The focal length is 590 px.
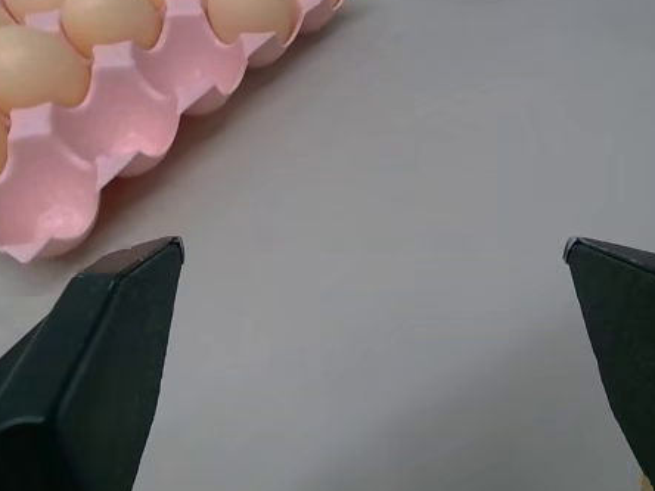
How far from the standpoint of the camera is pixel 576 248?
0.337 feet

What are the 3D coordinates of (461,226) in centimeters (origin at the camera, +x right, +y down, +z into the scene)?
(5.4, -0.8, 23.4)

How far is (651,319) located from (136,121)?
0.218 m

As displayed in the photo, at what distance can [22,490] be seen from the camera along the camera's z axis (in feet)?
0.198

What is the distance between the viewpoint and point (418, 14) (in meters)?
0.322

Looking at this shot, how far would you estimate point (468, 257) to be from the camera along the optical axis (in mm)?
225

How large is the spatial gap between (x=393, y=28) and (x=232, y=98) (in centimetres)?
10.0

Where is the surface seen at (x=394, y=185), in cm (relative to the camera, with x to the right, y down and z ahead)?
(2.9, -2.6, 24.7)

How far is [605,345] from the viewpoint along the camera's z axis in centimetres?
9.4

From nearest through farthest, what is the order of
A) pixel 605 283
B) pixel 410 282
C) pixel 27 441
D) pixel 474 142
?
pixel 27 441
pixel 605 283
pixel 410 282
pixel 474 142

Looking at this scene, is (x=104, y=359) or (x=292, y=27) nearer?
(x=104, y=359)

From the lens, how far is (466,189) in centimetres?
24.6

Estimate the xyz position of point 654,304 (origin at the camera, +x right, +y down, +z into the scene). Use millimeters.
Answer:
(45, 8, 79)

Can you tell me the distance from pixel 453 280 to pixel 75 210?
0.146 m

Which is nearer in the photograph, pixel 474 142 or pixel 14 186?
pixel 14 186

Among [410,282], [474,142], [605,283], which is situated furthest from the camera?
[474,142]

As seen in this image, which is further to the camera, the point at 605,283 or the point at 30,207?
the point at 30,207

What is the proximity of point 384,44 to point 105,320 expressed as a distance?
26.9 centimetres

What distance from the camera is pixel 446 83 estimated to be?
287 mm

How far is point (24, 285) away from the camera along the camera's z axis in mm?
217

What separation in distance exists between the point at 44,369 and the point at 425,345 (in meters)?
0.154

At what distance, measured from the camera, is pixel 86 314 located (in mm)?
69

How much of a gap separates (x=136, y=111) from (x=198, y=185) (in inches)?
1.64
